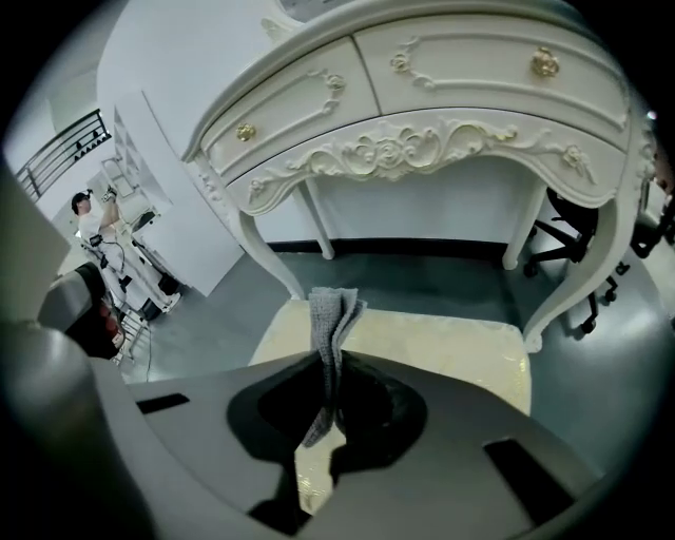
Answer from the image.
From the camera's viewpoint, is the spot at <445, 232> closer in than the spot at <275, 143>? (Y/N)
=> N
Depth-wise, the spot at <302, 331> or the spot at <478, 323>: which comes first?
=> the spot at <478, 323>
At what distance from the camera does the spot at <246, 265> appear?
=> around 1293 millimetres
